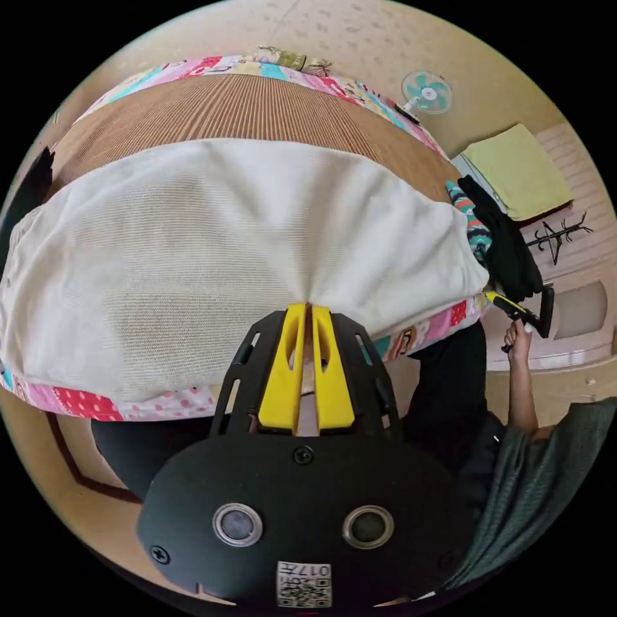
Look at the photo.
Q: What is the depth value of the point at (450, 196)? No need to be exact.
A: 21in.
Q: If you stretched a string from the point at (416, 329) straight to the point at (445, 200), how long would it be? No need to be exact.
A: 26in.
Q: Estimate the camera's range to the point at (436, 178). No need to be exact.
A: 22in.
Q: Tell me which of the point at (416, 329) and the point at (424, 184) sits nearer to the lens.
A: The point at (416, 329).
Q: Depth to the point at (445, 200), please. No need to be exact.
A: 21in.
